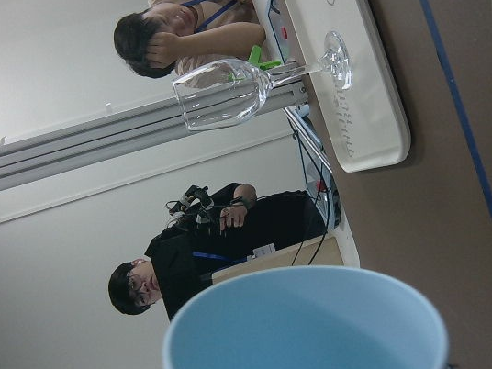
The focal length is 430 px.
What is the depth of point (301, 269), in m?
0.196
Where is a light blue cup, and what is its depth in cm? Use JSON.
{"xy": [334, 342], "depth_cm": 19.1}
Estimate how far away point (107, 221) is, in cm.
250.4
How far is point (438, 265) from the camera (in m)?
0.429
